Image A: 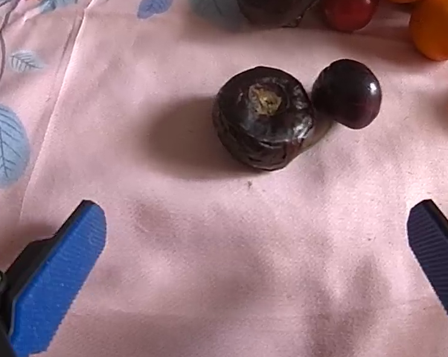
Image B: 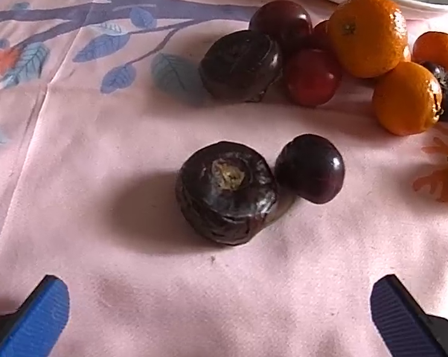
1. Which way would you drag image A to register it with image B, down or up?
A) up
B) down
B) down
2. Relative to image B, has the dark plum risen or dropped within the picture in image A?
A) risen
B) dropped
A) risen
